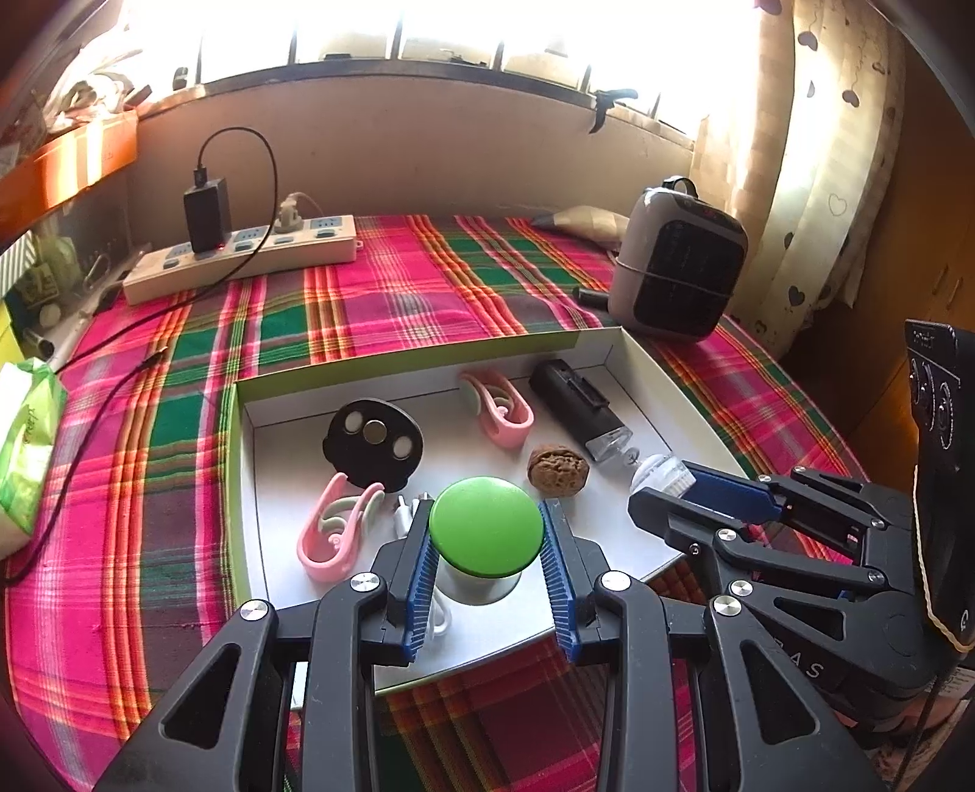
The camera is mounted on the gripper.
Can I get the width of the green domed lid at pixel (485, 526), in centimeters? 3.2 centimeters
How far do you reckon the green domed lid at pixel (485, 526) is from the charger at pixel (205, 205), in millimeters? 362 millimeters
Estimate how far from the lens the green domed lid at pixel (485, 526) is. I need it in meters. 0.103 meters
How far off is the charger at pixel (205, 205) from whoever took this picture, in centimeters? 23.0 centimeters
